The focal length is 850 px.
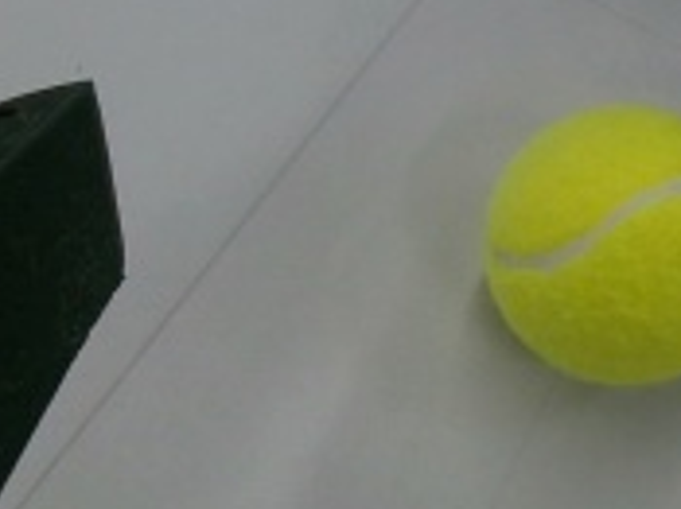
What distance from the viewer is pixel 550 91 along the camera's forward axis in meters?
0.26

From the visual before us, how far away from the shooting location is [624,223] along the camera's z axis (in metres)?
0.17

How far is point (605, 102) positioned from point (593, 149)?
89mm

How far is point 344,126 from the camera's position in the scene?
244mm

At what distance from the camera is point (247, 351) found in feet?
0.70

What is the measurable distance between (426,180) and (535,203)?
0.06 metres

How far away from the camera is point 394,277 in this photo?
0.744 feet

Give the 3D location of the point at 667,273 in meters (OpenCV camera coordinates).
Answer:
(0.068, 0.004, 0.168)

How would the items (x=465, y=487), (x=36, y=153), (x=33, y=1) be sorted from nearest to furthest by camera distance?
(x=36, y=153), (x=465, y=487), (x=33, y=1)

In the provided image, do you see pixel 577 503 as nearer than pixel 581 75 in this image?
Yes

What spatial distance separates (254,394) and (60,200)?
0.13 metres

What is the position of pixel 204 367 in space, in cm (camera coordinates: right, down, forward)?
(-3.2, 2.7, 21.2)

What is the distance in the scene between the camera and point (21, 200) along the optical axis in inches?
3.13

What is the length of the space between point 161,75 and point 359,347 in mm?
97

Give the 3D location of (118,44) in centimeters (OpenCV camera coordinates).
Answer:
(-6.2, -6.0, 24.7)

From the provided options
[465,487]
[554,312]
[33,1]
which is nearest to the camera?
[554,312]

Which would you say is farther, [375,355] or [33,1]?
[33,1]

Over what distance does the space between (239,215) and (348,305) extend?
3.8cm

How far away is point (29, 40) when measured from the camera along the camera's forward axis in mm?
244

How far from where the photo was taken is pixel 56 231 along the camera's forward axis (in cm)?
8.5

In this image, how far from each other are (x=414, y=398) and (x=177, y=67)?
115 millimetres

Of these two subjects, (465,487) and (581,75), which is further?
(581,75)

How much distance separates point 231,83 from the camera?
246 millimetres
